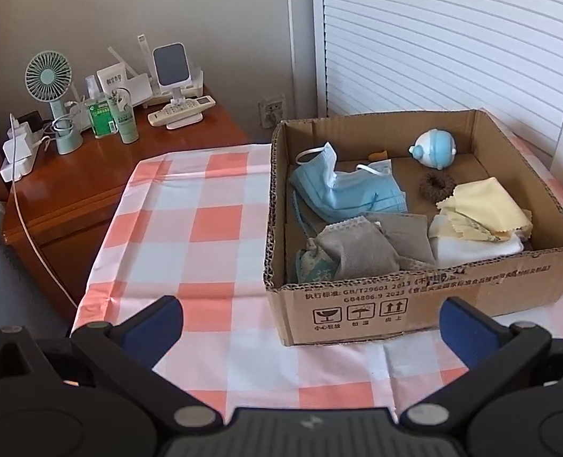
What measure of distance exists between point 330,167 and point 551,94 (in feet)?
1.188

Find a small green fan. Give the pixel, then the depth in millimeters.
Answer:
(50, 83), 650 millimeters

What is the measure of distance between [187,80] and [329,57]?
44.0cm

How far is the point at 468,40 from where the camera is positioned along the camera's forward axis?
54.5 centimetres

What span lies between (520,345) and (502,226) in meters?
0.292

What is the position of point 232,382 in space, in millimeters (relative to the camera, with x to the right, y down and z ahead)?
(-40, 123, 297)

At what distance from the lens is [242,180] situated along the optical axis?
491 millimetres

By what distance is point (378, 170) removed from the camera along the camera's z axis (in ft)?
1.235

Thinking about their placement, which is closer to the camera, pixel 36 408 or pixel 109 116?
pixel 36 408

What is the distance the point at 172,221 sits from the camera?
1.464 ft

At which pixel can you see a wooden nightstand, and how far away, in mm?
[103, 179], 636 mm

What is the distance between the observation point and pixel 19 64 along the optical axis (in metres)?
0.740

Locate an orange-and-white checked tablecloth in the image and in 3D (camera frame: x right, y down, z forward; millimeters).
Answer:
(187, 221), at (-107, -7, 444)

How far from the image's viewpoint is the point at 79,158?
2.305ft

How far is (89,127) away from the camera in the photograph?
2.569 ft

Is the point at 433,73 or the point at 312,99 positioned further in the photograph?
the point at 312,99

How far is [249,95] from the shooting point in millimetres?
1080

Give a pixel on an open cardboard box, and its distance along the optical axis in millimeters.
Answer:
[422, 305], 279 millimeters

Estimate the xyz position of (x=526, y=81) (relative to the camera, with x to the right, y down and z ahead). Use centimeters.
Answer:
(35.8, -21.4, 47.3)

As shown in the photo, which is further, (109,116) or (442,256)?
(109,116)

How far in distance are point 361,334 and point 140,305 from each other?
0.205 m
